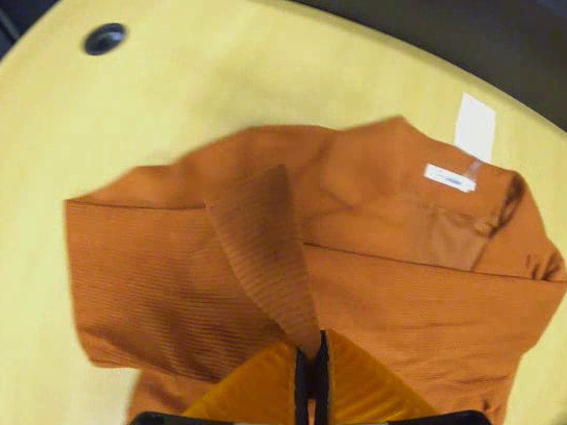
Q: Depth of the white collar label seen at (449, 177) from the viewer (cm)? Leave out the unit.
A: 29.4
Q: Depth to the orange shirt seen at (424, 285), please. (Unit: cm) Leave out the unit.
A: 27.6
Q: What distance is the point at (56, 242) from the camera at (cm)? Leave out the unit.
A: 26.0
